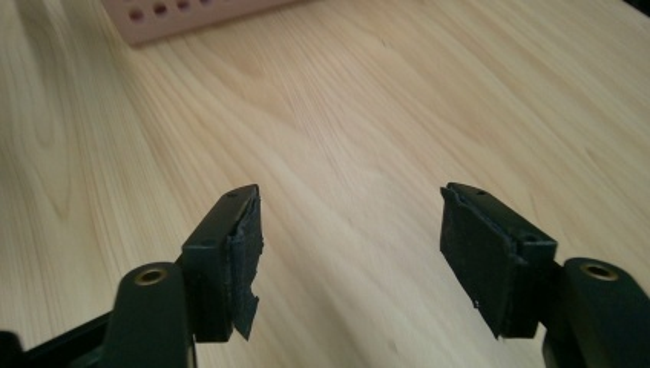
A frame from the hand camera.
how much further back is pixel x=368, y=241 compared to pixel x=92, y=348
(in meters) 0.112 m.
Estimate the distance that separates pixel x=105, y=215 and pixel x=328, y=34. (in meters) Around 0.193 m.
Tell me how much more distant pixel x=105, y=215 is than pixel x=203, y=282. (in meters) Pixel x=105, y=215 sits 0.101 m further back.
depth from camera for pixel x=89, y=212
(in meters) I'd say 0.169 m.
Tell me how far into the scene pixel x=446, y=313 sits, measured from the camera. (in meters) It's about 0.160 m away.
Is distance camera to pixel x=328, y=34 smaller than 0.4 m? yes
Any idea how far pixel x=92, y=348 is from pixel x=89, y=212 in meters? 0.133 m
